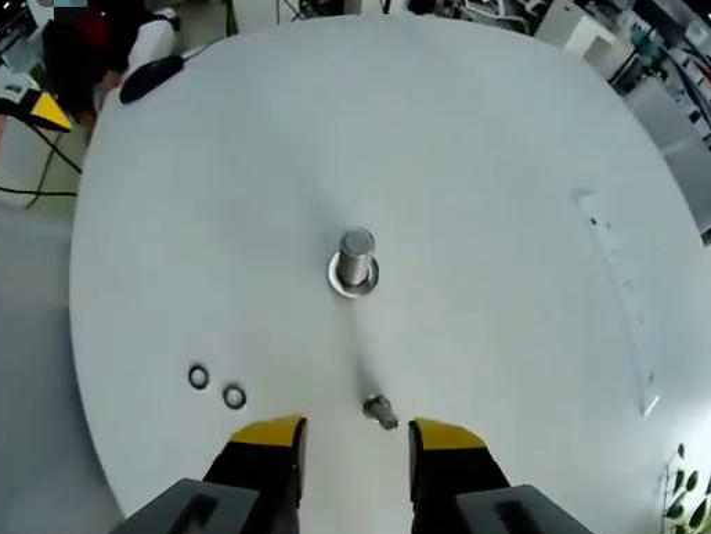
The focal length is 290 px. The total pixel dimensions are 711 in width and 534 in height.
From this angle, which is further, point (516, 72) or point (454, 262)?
point (516, 72)

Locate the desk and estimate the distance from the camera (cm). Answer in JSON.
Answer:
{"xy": [516, 163], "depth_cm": 28.0}

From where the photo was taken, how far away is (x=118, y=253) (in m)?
0.21

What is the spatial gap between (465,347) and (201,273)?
0.22 metres

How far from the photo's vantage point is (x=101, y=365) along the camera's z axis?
0.18 meters

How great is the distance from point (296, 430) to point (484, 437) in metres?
0.18

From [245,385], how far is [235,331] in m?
0.04

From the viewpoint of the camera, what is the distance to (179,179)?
0.24 metres

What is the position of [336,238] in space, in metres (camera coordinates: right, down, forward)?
(-0.014, -0.022, 0.230)

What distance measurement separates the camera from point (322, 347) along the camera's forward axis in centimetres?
20.1

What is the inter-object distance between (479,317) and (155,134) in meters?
0.39

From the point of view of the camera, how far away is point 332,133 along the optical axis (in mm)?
268

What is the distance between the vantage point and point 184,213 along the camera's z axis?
0.23 meters

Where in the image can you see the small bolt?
(376, 408)

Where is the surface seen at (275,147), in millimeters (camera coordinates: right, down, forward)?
(-75, -116, 258)

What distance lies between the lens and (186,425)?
0.562ft

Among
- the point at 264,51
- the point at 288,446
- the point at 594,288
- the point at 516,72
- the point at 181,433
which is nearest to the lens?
the point at 288,446

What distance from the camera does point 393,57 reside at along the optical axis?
0.33 metres

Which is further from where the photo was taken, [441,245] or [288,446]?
[441,245]
